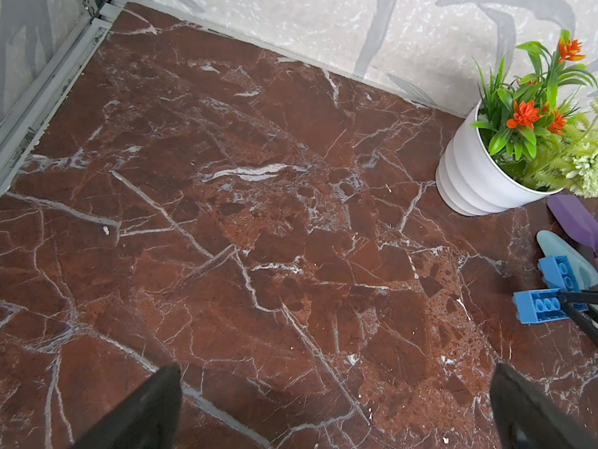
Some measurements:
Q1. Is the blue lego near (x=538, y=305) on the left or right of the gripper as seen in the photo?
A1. Right

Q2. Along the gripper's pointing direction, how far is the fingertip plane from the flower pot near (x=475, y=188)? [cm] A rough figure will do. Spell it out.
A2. Twenty-seven centimetres

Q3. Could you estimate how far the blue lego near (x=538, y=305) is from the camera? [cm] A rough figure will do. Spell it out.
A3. Thirty-six centimetres

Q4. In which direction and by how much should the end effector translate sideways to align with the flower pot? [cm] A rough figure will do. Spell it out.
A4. Right seventeen centimetres

